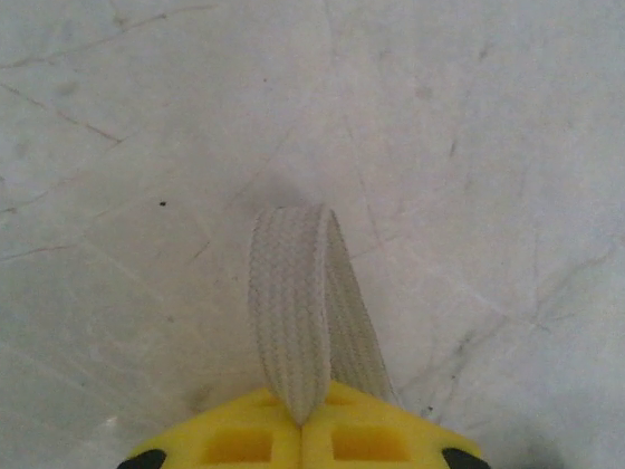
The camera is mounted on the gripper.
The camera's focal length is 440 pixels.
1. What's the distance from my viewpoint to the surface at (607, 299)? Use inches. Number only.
5
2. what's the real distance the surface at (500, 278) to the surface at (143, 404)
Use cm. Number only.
8
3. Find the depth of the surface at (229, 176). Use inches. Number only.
3
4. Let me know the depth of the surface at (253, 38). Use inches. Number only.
3
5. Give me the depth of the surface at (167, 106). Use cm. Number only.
7
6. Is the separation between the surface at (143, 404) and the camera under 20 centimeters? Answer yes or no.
yes
